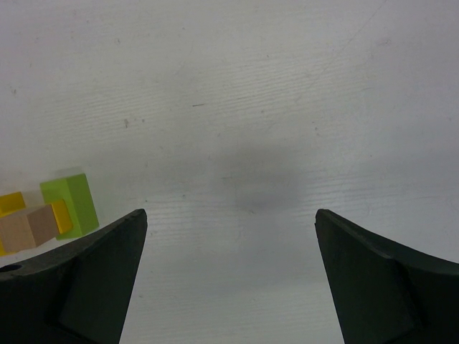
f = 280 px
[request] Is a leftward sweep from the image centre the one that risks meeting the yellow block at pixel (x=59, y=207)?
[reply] yes
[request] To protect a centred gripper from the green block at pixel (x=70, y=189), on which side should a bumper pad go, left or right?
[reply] left
